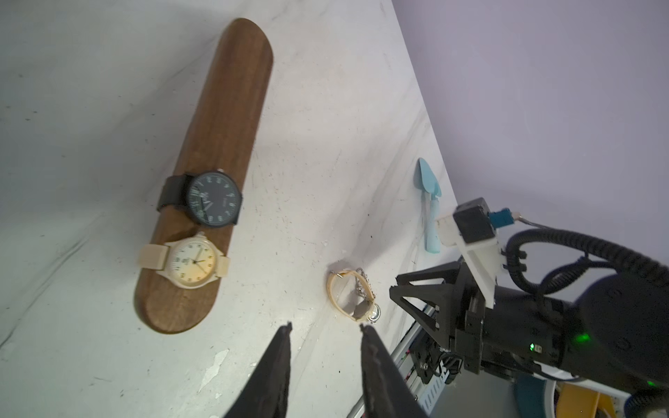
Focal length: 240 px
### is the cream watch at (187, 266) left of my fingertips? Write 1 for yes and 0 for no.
1

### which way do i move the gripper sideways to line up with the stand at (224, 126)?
left

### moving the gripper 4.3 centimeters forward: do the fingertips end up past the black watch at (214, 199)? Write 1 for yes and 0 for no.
0

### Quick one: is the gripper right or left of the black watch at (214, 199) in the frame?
right

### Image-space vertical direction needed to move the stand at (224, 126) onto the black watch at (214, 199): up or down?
down

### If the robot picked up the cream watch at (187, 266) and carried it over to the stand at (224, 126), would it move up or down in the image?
up

